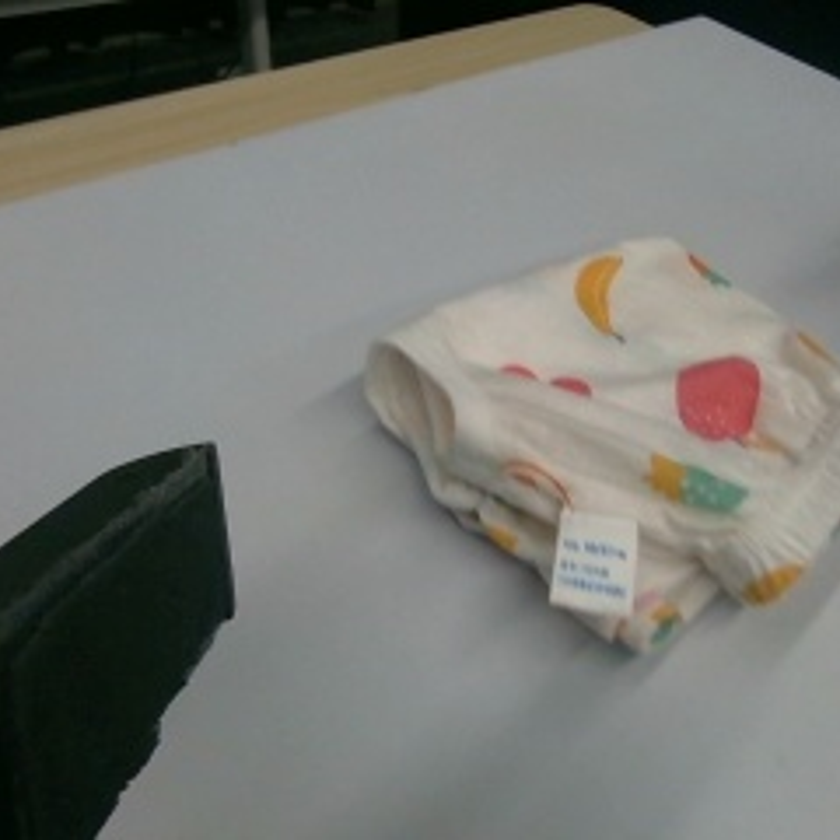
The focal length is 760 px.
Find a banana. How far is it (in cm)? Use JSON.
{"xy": [600, 271], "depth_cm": 29.3}
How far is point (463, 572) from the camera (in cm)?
21.1
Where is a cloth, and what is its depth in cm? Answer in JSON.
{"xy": [544, 404], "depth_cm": 21.7}
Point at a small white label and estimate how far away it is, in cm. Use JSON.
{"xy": [596, 537], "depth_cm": 19.5}
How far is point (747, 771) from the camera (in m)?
0.185
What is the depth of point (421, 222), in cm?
33.1
